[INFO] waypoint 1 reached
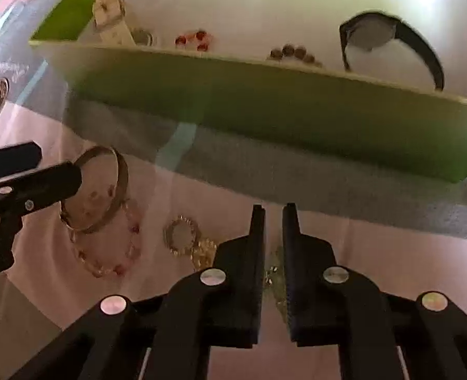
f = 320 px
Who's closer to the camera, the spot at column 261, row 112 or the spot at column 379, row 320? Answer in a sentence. It's the spot at column 379, row 320.
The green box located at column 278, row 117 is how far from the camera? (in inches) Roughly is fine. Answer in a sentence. The green box located at column 278, row 117 sits about 6in away.
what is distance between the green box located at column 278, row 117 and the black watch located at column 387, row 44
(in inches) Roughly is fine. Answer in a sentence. They're about 4in apart.
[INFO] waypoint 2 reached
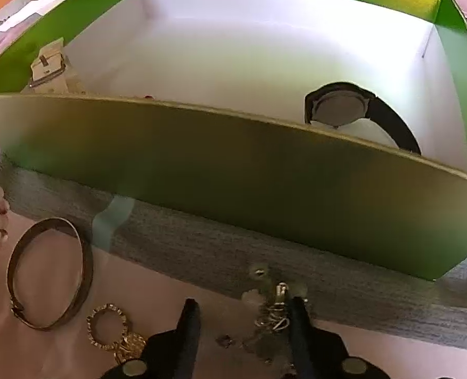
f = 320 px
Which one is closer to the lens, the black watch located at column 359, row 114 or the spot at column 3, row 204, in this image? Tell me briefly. Going with the spot at column 3, row 204.
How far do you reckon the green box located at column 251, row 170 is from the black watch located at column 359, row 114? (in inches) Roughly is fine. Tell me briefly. About 4in.
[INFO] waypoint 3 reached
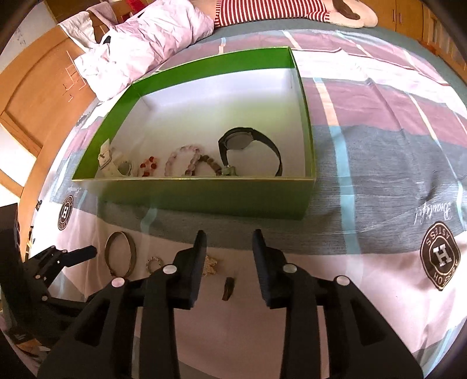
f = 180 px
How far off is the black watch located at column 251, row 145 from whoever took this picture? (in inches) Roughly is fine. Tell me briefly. 8in.
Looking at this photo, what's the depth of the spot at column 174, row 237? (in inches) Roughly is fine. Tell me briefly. Somewhere near 7in.
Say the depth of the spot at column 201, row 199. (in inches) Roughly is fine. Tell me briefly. Roughly 6in.
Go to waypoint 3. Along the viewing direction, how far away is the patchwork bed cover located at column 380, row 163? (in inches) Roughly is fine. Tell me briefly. Maybe 6in.
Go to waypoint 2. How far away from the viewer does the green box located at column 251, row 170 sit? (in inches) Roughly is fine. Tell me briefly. About 4in from the camera.
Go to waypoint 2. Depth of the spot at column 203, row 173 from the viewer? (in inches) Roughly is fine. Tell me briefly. Depth: 5in.
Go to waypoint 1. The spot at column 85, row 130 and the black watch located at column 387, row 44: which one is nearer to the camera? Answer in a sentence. The black watch located at column 387, row 44 is closer to the camera.
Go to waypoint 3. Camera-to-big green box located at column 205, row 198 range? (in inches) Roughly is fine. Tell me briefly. About 5in from the camera.
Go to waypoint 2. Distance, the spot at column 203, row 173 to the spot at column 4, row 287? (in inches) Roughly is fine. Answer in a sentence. The distance is about 5in.
